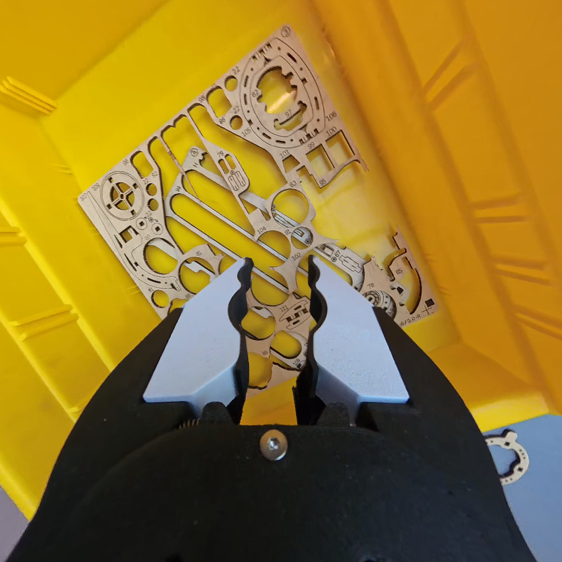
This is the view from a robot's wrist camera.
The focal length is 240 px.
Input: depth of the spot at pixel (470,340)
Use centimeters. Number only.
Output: 14.3
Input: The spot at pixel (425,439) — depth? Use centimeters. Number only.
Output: 5.4
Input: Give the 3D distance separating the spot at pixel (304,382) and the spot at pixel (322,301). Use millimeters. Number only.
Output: 94
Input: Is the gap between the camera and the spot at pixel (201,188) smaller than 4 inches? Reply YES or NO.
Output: NO
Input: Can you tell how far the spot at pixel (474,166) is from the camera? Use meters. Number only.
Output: 0.083
